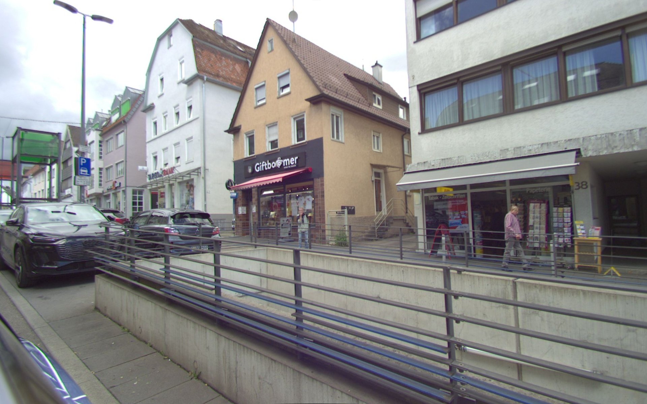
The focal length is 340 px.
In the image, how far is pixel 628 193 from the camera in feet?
49.7

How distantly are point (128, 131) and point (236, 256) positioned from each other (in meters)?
27.9

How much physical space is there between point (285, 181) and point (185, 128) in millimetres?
11714

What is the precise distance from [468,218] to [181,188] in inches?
809

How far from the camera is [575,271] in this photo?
8654 mm

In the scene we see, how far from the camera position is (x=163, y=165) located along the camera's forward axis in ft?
89.2

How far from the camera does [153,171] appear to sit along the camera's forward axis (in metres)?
28.5

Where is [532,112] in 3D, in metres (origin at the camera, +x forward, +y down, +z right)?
(10.03, -2.57, 6.40)

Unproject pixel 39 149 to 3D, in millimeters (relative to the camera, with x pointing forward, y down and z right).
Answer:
(17686, -2623, -14647)

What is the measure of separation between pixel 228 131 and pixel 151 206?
13374 mm

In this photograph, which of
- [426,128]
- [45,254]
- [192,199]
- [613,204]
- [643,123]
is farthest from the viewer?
[192,199]

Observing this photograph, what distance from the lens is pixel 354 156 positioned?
57.0 ft

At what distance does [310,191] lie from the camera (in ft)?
52.8

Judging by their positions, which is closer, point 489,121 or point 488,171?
point 488,171

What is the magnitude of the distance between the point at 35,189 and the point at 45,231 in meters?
76.5

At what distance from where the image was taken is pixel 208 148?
23.5 meters

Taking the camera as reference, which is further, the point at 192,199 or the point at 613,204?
the point at 192,199

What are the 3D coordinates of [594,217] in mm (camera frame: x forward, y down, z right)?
(8995, 443, 7391)

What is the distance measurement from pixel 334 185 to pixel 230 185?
7.20 meters

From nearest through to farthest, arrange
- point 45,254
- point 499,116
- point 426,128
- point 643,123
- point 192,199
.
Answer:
point 45,254
point 643,123
point 499,116
point 426,128
point 192,199

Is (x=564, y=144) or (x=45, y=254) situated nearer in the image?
(x=45, y=254)

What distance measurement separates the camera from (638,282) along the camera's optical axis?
7.31 m

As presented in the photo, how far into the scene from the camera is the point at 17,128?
17124mm
